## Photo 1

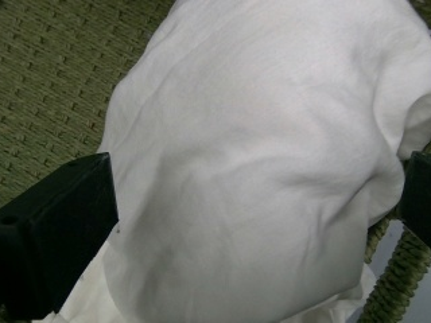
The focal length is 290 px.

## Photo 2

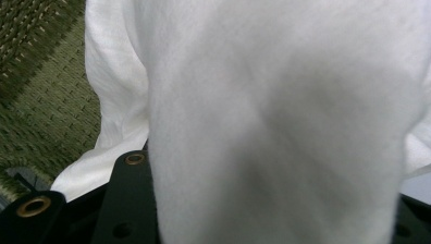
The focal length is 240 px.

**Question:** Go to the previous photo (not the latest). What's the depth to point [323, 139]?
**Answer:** 8.7 cm

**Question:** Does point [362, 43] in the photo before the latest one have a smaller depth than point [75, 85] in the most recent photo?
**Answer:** Yes

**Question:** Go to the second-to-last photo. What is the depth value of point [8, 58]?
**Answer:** 26.1 cm

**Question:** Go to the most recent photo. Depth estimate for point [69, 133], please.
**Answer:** 28.2 cm

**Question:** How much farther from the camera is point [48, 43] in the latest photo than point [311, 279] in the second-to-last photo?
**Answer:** 19.6 cm

